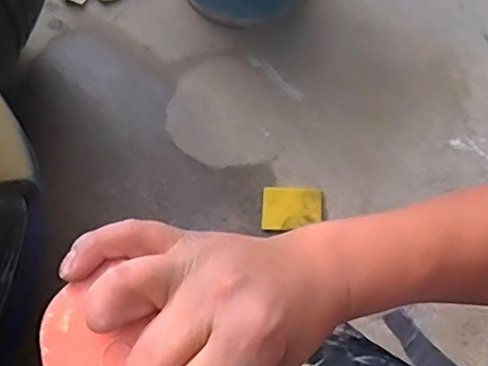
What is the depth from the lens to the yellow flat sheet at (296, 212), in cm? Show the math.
Edges: (261, 209), (324, 209)
True size across the view ≈ 10.8 cm
Size in pixels = 324 − 261 = 63 px
Focal length ≈ 540 px
Distance from the camera = focal length × true size / size in pixels = 540 × 10.8 / 63 = 92.6 cm
